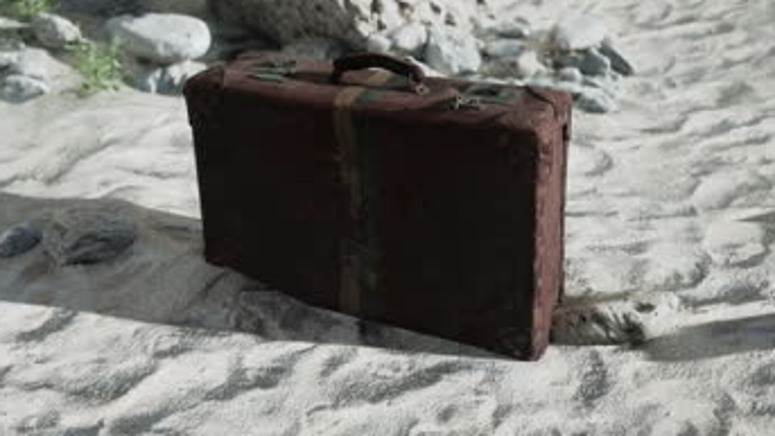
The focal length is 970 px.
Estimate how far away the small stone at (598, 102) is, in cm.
480.5
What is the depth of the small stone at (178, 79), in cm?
498.0
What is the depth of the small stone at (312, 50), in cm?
533.2
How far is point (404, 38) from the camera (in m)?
5.281
